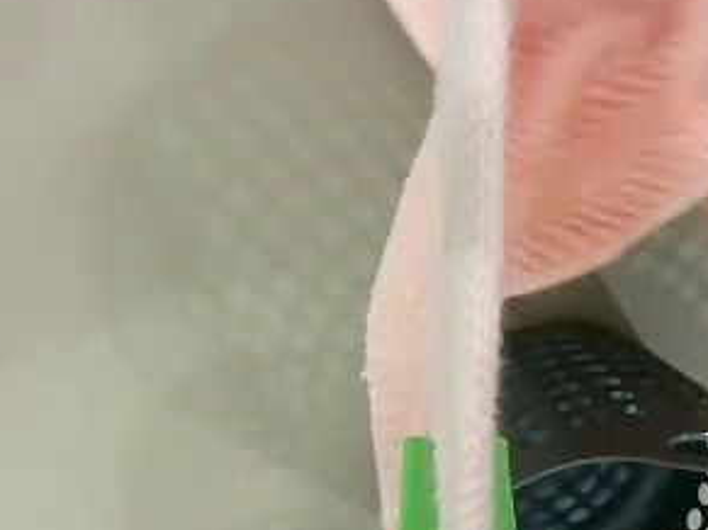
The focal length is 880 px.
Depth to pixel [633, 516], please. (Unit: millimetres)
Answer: Roughly 566 mm
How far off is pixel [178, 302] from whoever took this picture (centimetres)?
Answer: Roughly 50.9 cm
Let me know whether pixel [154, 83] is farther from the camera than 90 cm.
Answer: No
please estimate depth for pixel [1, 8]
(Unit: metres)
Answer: Roughly 0.455 m
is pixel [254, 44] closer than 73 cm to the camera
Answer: Yes
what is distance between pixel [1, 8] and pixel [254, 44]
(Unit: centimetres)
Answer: Roughly 14.7 cm
